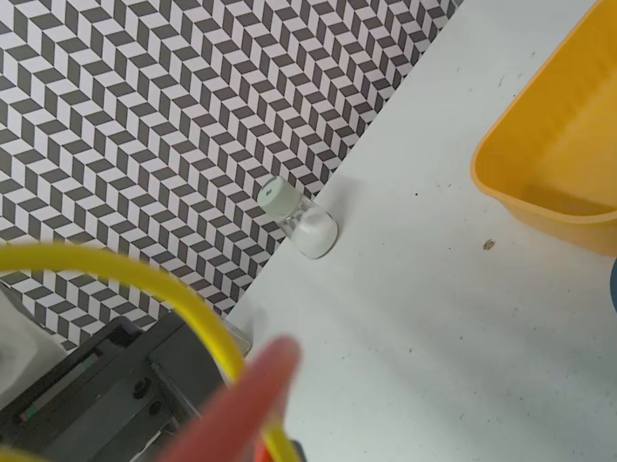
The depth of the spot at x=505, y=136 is 47.7 cm.
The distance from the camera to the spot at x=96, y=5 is 57.2 cm.
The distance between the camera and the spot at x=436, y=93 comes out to 74.1 cm.
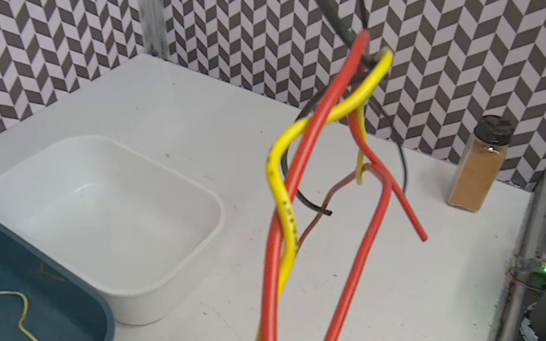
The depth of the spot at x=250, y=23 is 84.1 cm.
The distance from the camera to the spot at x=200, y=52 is 92.4 cm.
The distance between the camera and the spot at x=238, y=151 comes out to 72.6 cm.
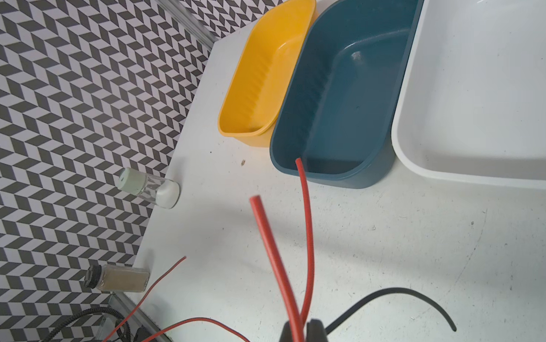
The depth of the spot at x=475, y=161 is 23.8 cm.
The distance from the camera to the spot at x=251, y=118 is 53.3 cm.
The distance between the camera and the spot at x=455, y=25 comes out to 29.3 cm.
